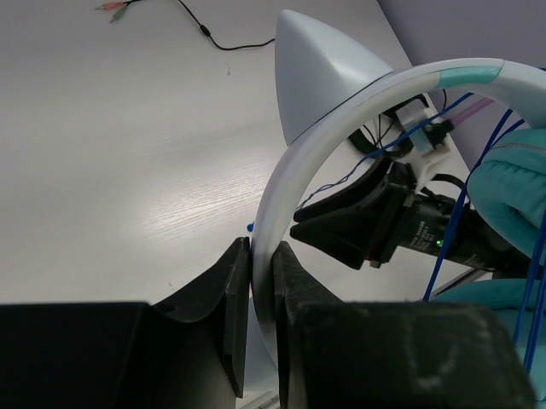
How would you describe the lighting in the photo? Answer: dim, with a soft glare on the table
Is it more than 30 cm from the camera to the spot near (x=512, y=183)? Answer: nope
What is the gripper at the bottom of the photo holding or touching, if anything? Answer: the white band of a headset
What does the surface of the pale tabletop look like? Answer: It is plain and smooth, with a soft sheen where light reflects off it.
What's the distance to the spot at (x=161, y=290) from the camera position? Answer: 45.8 cm
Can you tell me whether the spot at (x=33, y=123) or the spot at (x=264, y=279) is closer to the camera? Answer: the spot at (x=264, y=279)
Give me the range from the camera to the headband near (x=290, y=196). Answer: 12.5 cm
